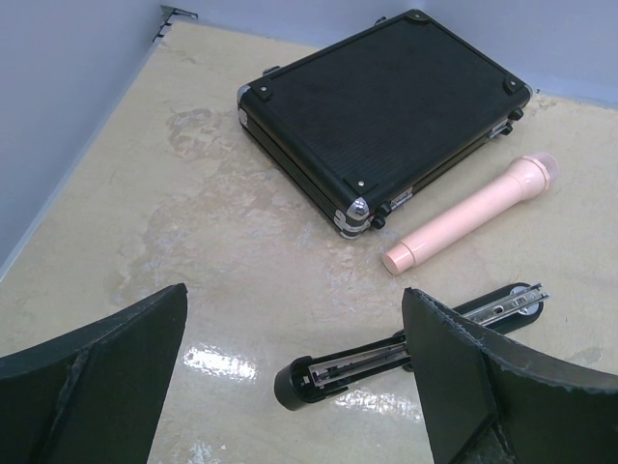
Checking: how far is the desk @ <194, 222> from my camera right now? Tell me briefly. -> Approximately 39.4 centimeters.
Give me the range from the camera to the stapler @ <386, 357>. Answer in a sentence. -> The stapler @ <386, 357> sits about 29.0 centimeters away.
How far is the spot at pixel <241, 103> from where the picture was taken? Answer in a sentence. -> It's 41.2 centimeters away.
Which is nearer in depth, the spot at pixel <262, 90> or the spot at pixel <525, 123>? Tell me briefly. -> Going with the spot at pixel <262, 90>.
